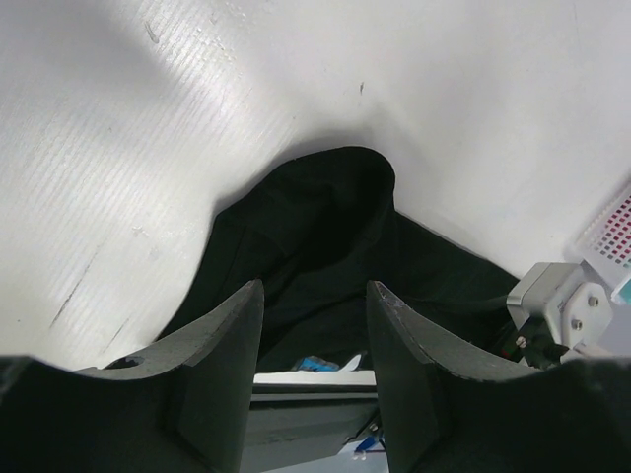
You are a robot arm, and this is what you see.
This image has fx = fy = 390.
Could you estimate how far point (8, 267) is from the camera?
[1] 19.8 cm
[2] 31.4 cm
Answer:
1
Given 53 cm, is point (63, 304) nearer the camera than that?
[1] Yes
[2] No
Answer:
1
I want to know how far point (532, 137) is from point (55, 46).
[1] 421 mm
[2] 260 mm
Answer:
1
